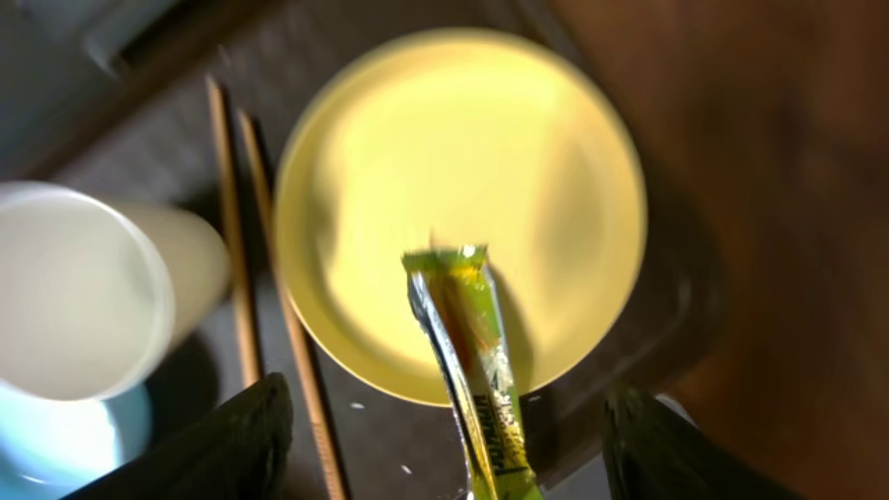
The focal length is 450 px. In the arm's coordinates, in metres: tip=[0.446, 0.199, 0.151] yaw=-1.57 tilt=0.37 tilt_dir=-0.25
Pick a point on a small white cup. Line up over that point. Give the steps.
Small white cup: pixel (115, 270)
Going straight down, the gripper lands at: (415, 295)
Error right in the picture ≈ -0.148 m
Error up in the picture ≈ 0.014 m
Picture right, in the arm's axes = (cos(yaw), sin(yaw)) = (cos(-1.57), sin(-1.57)) = (0.001, -1.000)
Picture up, in the arm's axes = (-sin(yaw), cos(yaw)) = (1.000, 0.001)
Move = error right × picture right + error up × picture up = -0.148 × (0.001, -1.000) + 0.014 × (1.000, 0.001) = (0.014, 0.148) m
New position = tip + move = (0.446, 0.199) + (0.014, 0.148) = (0.460, 0.347) m
Distance to move = √(0.014² + 0.148²) = 0.149 m
Lined up before moving (within 0.02 m)? 0.149 ≥ 0.02, so no
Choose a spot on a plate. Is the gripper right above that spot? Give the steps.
Plate: pixel (461, 146)
Going straight down, the gripper lands at: (415, 295)
Error right in the picture ≈ 0.024 m
Error up in the picture ≈ 0.079 m
Picture right, in the arm's axes = (cos(yaw), sin(yaw)) = (cos(-1.57), sin(-1.57)) = (0.001, -1.000)
Picture up, in the arm's axes = (-sin(yaw), cos(yaw)) = (1.000, 0.001)
Move = error right × picture right + error up × picture up = 0.024 × (0.001, -1.000) + 0.079 × (1.000, 0.001) = (0.079, -0.024) m
New position = tip + move = (0.446, 0.199) + (0.079, -0.024) = (0.525, 0.175) m
Distance to move = √(0.079² + (-0.024)²) = 0.083 m
Lined up (within 0.02 m)? 0.083 ≥ 0.02, so no
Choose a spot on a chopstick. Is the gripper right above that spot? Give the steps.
Chopstick: pixel (310, 384)
Going straight down, the gripper lands at: (415, 295)
Error right in the picture ≈ -0.057 m
Error up in the picture ≈ -0.051 m
Picture right, in the arm's axes = (cos(yaw), sin(yaw)) = (cos(-1.57), sin(-1.57)) = (0.001, -1.000)
Picture up, in the arm's axes = (-sin(yaw), cos(yaw)) = (1.000, 0.001)
Move = error right × picture right + error up × picture up = -0.057 × (0.001, -1.000) + (-0.051) × (1.000, 0.001) = (-0.051, 0.057) m
New position = tip + move = (0.446, 0.199) + (-0.051, 0.057) = (0.395, 0.256) m
Distance to move = √((-0.051)² + 0.057²) = 0.076 m
Lined up (within 0.02 m)? 0.076 ≥ 0.02, so no
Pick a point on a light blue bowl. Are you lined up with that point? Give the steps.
Light blue bowl: pixel (70, 439)
Going straight down, the gripper lands at: (415, 295)
Error right in the picture ≈ -0.187 m
Error up in the picture ≈ -0.081 m
Picture right, in the arm's axes = (cos(yaw), sin(yaw)) = (cos(-1.57), sin(-1.57)) = (0.001, -1.000)
Picture up, in the arm's axes = (-sin(yaw), cos(yaw)) = (1.000, 0.001)
Move = error right × picture right + error up × picture up = -0.187 × (0.001, -1.000) + (-0.081) × (1.000, 0.001) = (-0.081, 0.187) m
New position = tip + move = (0.446, 0.199) + (-0.081, 0.187) = (0.365, 0.386) m
Distance to move = √((-0.081)² + 0.187²) = 0.204 m
Lined up (within 0.02 m)? 0.204 ≥ 0.02, so no
